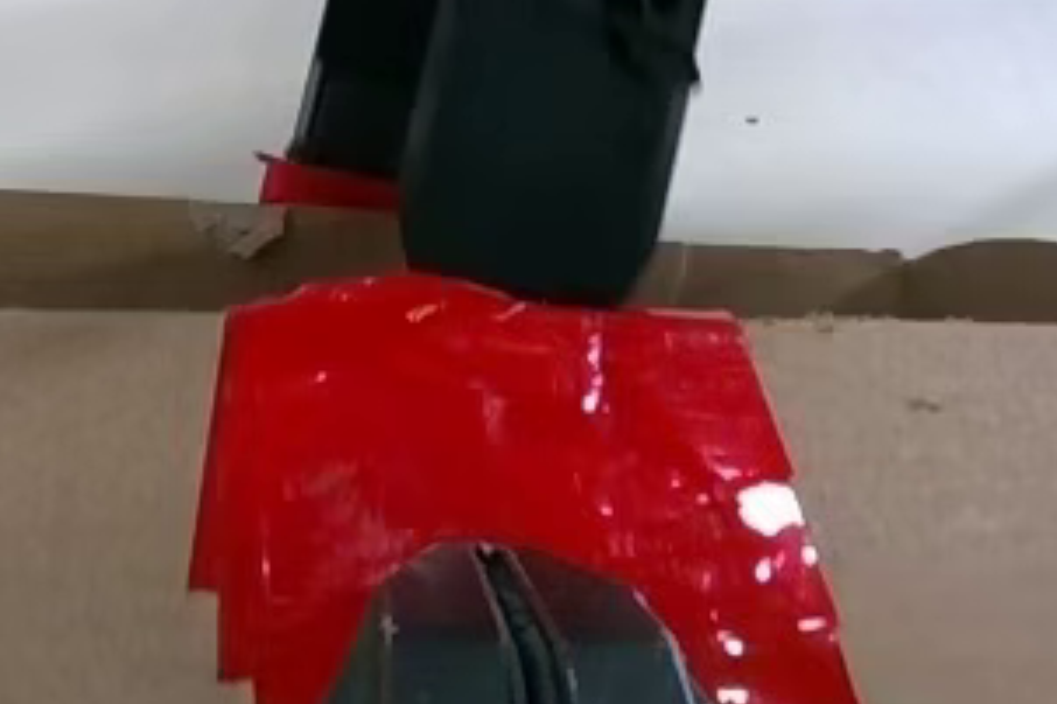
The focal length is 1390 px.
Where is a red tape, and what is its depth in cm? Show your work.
Location: (397, 415)
Edge pixels: (194, 549), (788, 477)
Size in the image = √((788 - 194)² + (549 - 477)²) = 598 px
Physical size ≈ 5.1 cm
Depth = focal length · physical size / size in the image = 1390 · 5.1 / 598 = 11.9 cm
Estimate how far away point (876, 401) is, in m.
0.125
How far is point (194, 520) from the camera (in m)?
0.111
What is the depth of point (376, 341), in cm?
12.1
